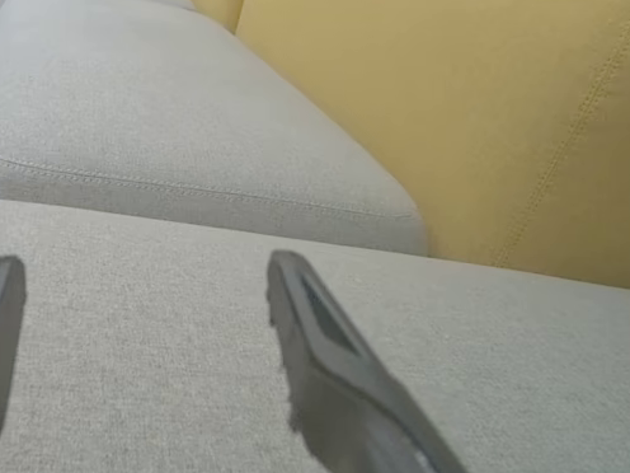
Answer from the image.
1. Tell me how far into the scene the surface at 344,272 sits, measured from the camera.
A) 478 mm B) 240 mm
A
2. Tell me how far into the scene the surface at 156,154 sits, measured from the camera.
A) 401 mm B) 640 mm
B
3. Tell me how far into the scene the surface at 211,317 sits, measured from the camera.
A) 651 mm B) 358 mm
B
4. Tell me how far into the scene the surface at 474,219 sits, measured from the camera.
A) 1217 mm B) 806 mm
B
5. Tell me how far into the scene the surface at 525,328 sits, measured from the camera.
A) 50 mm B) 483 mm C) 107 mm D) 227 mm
B
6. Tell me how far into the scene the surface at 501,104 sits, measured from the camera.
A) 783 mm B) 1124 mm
A
